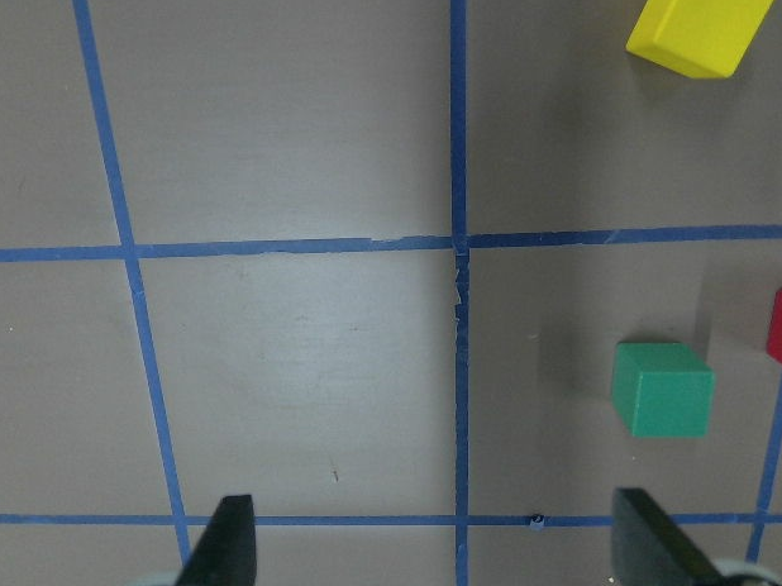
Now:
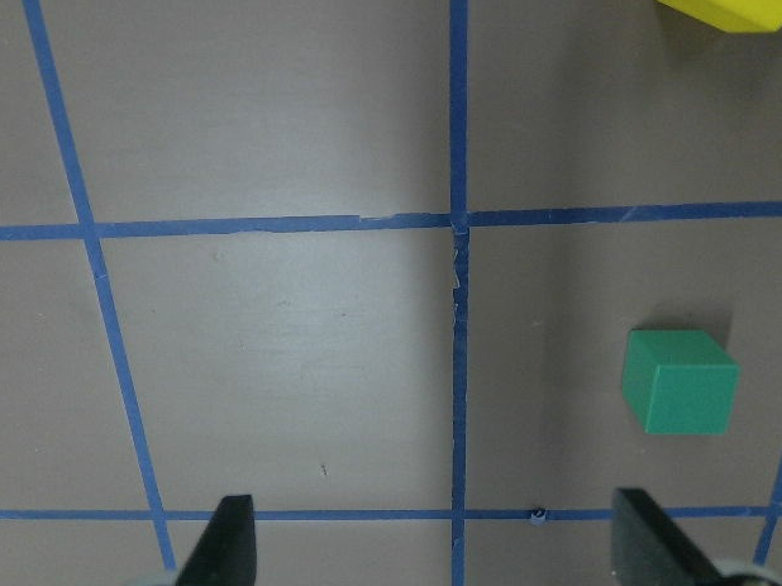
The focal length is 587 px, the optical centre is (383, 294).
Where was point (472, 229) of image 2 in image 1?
[472, 250]
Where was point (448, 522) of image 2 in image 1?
[452, 528]
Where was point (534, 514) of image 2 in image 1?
[533, 520]
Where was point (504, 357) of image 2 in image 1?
[502, 368]
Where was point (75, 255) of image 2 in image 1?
[115, 273]
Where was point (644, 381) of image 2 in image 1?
[630, 388]
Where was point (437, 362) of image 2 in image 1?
[441, 373]
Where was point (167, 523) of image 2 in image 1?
[188, 528]
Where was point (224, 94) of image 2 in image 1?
[254, 132]
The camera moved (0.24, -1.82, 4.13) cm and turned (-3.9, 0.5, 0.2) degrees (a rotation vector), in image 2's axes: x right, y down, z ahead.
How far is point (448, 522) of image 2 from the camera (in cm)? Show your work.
Match in image 1: (452, 528)
Lens distortion: small
Without the rotation = (452, 528) rotated by (3.9, -0.5, -0.2) degrees = (446, 482)
Shift in y = 482 − 522 = -40 px
Pixels from centre = 482 − 294 = 188 px
Depth = (focal length × move down − pixels from centre × move ahead) / shift = (587 × (-1.82) − 188 × 4.13) / (-40) = (-1068.34 − 776.44) / (-40) = -1844.78 / (-40) = 46.1 cm
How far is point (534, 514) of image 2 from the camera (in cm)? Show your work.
Match in image 1: (533, 520)
Lens distortion: small
Without the rotation = (533, 520) rotated by (3.9, -0.5, -0.2) degrees = (525, 474)
Shift in y = 474 − 514 = -40 px
Pixels from centre = 474 − 294 = 180 px
Depth = (focal length × move down − pixels from centre × move ahead) / shift = (587 × (-1.82) − 180 × 4.13) / (-40) = (-1068.34 − 743.4) / (-40) = -1811.74 / (-40) = 45.3 cm
